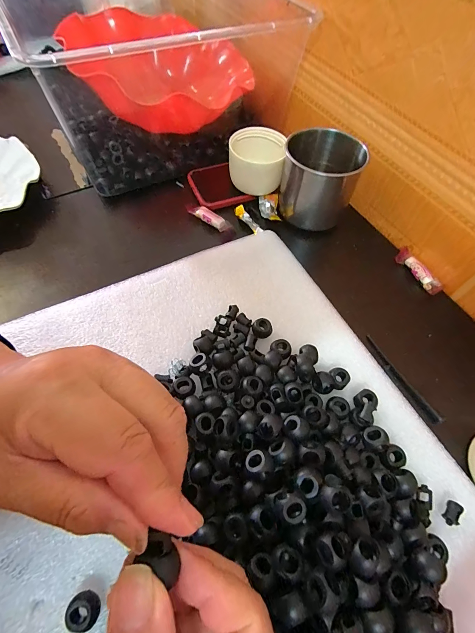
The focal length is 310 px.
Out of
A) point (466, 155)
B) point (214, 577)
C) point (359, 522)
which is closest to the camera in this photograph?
point (214, 577)

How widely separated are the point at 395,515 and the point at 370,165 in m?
0.34

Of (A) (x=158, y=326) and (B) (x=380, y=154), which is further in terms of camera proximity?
(B) (x=380, y=154)

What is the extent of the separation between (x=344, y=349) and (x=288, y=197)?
0.601 feet

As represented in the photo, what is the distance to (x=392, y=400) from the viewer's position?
253 millimetres

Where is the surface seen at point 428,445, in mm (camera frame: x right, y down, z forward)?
(146, 99, 237)

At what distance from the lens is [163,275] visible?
1.005 ft

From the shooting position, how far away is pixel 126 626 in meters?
0.10

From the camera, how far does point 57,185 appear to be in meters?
0.37

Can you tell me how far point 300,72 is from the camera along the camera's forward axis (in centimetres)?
37.4

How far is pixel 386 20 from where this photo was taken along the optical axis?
0.28 m

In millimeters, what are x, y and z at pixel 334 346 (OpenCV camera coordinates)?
(87, 27, 276)

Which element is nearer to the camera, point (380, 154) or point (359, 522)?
point (359, 522)

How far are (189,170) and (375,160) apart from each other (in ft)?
0.72

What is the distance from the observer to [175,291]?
298mm

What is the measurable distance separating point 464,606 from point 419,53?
1.353ft

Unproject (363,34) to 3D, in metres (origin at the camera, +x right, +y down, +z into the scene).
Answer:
(0.122, -0.273, 0.300)

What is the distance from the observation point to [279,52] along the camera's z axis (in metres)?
0.43

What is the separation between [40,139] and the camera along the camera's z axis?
423 millimetres

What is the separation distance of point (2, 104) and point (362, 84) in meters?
0.50

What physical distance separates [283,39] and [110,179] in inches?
12.20

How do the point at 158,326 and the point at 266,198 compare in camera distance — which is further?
the point at 266,198

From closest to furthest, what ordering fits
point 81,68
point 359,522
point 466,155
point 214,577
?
1. point 214,577
2. point 359,522
3. point 466,155
4. point 81,68
